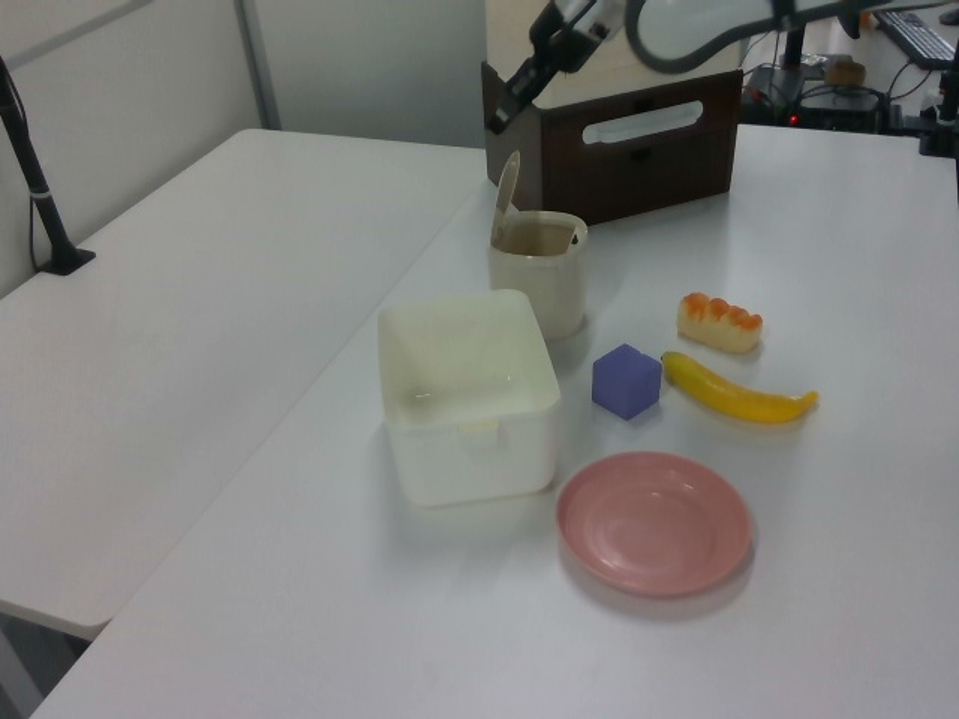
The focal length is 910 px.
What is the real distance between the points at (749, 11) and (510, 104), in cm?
31.2
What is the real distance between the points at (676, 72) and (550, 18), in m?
0.183
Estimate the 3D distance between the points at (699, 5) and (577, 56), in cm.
20.0
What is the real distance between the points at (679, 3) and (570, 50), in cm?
18.6
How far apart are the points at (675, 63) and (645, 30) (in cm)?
4.4
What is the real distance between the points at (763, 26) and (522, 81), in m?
0.292
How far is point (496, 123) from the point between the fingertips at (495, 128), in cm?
1.8
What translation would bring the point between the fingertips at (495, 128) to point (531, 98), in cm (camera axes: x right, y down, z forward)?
4.2, -2.0, -6.1
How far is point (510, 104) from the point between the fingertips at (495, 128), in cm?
8.0
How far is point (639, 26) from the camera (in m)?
0.883
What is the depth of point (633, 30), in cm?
89.4
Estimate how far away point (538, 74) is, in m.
1.045
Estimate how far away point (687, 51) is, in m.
0.877
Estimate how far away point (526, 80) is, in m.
1.049
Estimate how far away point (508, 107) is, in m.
1.092
